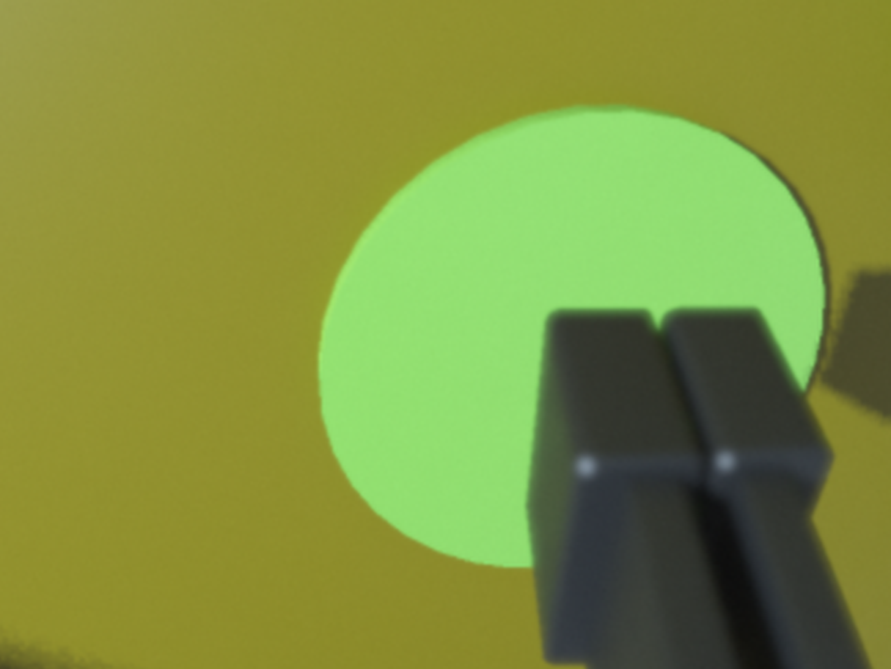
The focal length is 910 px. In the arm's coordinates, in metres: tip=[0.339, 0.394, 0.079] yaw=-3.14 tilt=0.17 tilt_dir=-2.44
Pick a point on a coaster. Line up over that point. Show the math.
Coaster: pixel (515, 257)
Going straight down, the gripper lands at: (497, 182)
Gap right in the picture ≈ 0.004 m
Gap up in the picture ≈ -0.012 m
Picture right, in the arm's axes = (cos(yaw), sin(yaw)) = (cos(-3.14), sin(-3.14)) = (-1.000, -0.002)
Picture up, in the arm's axes = (-sin(yaw), cos(yaw)) = (0.002, -1.000)
Move = gap right × picture right + gap up × picture up = 0.004 × (-1.000, -0.002) + (-0.012) × (0.002, -1.000) = (-0.004, 0.012) m
Goal = tip + move = (0.339, 0.394) + (-0.004, 0.012) = (0.335, 0.406) m
Length of the move = √((-0.004)² + 0.012²) = 0.013 m
Lined up before moving (within 0.02 m)? 0.013 < 0.02, so yes
